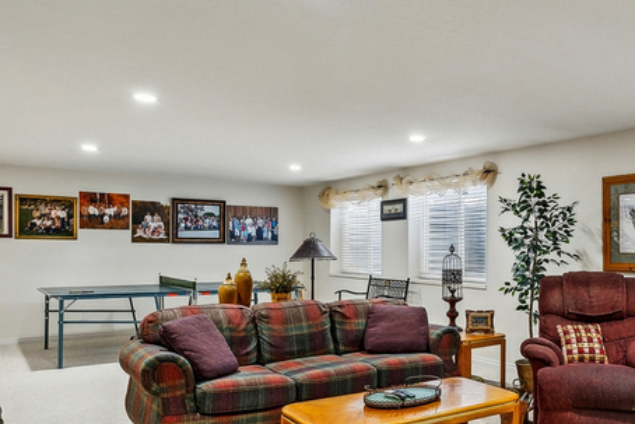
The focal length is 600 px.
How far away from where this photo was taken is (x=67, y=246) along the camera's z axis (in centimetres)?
857

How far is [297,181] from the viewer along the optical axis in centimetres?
921

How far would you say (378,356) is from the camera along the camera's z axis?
4.48 metres

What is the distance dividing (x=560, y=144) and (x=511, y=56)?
96.1 inches

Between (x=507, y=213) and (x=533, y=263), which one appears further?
(x=507, y=213)

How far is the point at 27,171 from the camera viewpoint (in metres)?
8.40

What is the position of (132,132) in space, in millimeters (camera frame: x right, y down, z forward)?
(-1507, -660, 5813)

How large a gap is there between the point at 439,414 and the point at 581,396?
3.38ft

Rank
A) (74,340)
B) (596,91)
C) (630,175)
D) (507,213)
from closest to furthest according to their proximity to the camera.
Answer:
(596,91) → (630,175) → (507,213) → (74,340)

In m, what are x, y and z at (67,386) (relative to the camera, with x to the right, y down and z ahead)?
(-2.04, 1.53, 5.69)

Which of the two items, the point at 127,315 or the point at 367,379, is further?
the point at 127,315

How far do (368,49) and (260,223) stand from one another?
6661 mm

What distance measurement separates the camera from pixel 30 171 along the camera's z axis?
27.6ft

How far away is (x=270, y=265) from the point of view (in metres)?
9.72

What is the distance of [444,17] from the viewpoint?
2.65m

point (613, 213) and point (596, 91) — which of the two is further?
point (613, 213)

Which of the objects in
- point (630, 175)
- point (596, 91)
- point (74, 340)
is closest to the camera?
point (596, 91)

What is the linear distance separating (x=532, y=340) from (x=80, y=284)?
255 inches

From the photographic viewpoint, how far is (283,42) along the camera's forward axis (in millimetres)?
3154

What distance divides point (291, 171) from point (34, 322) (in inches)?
144

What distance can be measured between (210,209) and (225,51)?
6.09 metres

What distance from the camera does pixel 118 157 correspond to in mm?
7451

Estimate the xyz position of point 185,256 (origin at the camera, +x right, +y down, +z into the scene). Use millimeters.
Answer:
(-1742, 678, 9183)
